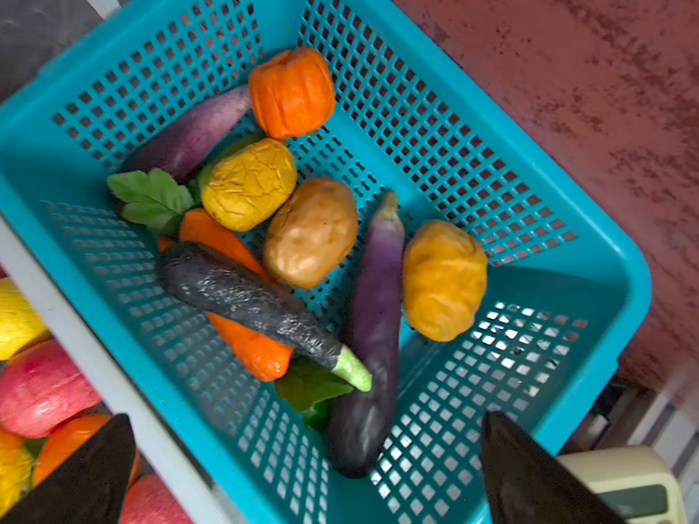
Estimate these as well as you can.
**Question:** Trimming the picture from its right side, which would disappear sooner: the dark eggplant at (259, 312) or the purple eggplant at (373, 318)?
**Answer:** the purple eggplant

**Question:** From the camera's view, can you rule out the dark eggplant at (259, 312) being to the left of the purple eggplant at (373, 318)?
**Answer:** no

